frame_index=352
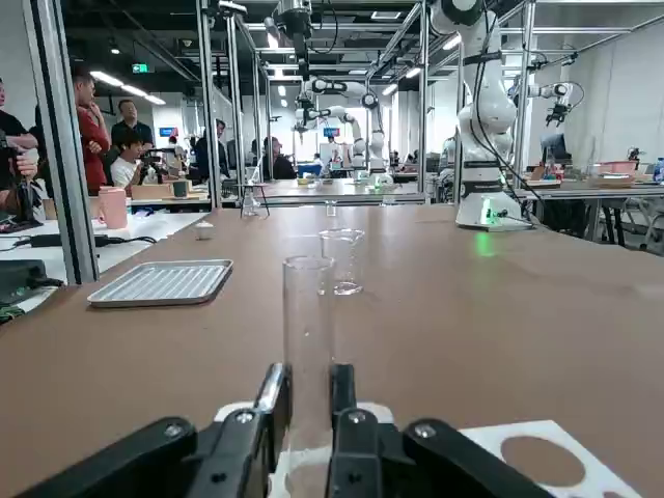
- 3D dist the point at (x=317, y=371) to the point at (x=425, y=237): 1.033 m
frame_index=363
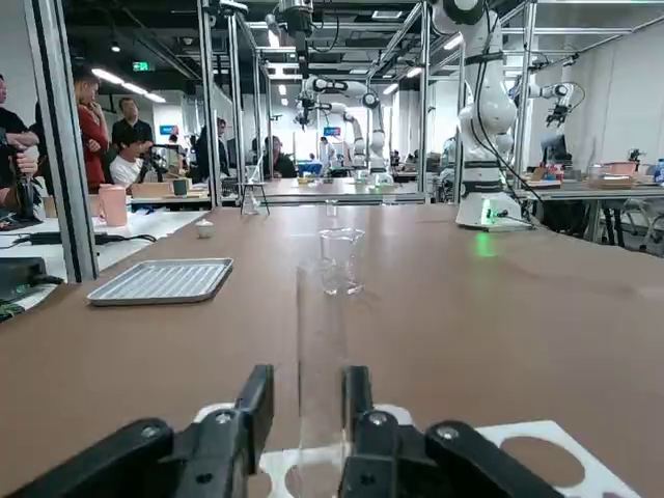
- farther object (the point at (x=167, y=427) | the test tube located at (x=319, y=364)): The test tube located at (x=319, y=364)
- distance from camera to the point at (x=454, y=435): 0.098 m
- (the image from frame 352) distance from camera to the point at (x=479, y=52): 1.082 m
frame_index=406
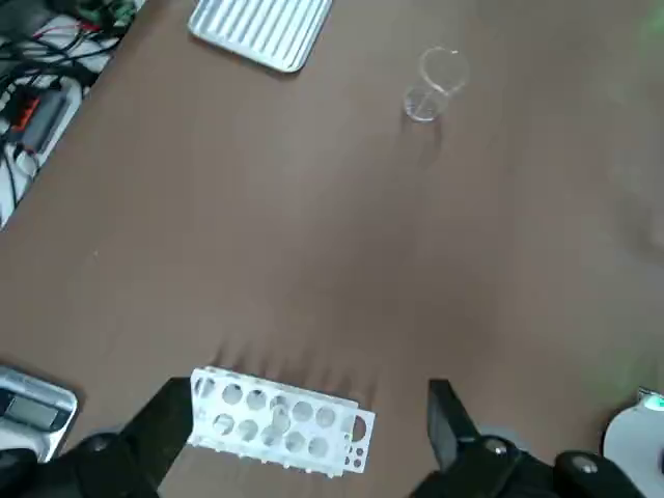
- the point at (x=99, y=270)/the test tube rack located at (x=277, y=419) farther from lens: The point at (x=99, y=270)
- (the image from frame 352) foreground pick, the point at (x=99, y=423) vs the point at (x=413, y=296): The point at (x=99, y=423)
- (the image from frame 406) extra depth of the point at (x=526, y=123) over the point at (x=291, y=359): 0.156 m
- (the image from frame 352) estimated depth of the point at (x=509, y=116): 1.158 m
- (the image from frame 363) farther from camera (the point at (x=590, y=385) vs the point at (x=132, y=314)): The point at (x=132, y=314)
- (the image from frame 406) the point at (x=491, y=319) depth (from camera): 0.638 m
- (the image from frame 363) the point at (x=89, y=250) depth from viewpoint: 0.739 m
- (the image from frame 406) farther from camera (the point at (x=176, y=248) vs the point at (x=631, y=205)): The point at (x=631, y=205)
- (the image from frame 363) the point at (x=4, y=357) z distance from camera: 0.459 m
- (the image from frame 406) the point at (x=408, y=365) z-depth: 0.600 m
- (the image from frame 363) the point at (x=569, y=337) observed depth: 0.491 m
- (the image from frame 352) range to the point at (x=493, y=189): 1.261 m
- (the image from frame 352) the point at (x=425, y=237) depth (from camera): 1.134 m
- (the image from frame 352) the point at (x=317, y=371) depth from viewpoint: 0.140 m
